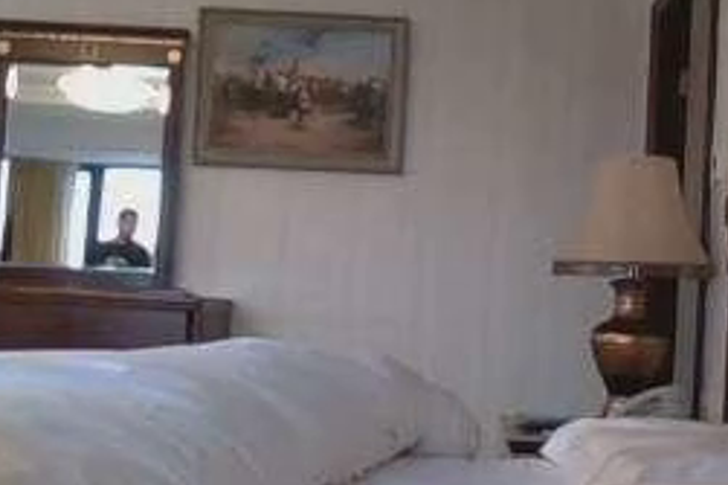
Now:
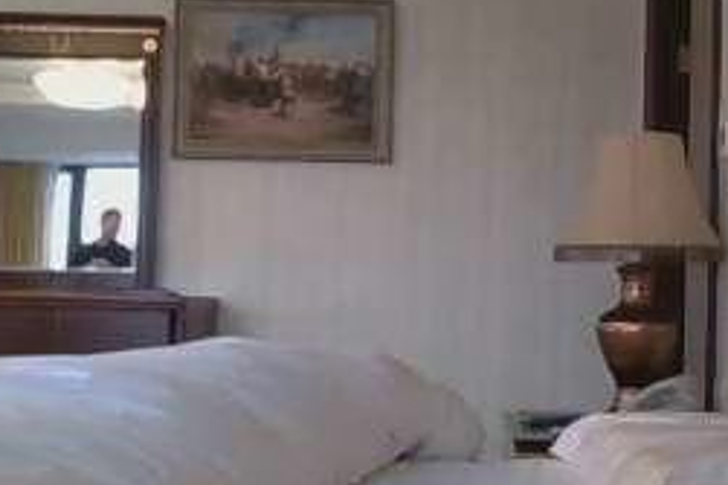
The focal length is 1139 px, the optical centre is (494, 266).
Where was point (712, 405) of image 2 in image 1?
[696, 413]
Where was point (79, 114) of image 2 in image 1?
[102, 117]
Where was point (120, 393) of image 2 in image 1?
[154, 385]
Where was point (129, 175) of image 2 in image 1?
[148, 178]
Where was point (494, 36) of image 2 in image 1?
[504, 56]
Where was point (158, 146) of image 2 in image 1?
[179, 152]
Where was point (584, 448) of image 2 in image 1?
[571, 450]
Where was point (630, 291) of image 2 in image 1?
[624, 305]
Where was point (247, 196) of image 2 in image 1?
[264, 203]
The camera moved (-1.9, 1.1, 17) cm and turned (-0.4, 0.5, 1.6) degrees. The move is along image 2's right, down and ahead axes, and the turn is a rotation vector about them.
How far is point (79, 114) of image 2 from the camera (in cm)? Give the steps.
Match in image 1: (102, 117)
Lens distortion: small
Without the rotation = (102, 117) rotated by (0.4, -0.5, -1.6) degrees = (86, 120)
Disparity in x = 86 - 79 = 7 px, too small to triangulate
Depth by eye ≈ 406.5 cm
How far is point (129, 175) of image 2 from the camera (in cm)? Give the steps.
Match in image 1: (148, 178)
Lens distortion: small
Without the rotation = (148, 178) rotated by (0.4, -0.5, -1.6) degrees = (134, 180)
Disparity in x = 134 - 129 = 5 px, too small to triangulate
Depth by eye ≈ 406.8 cm
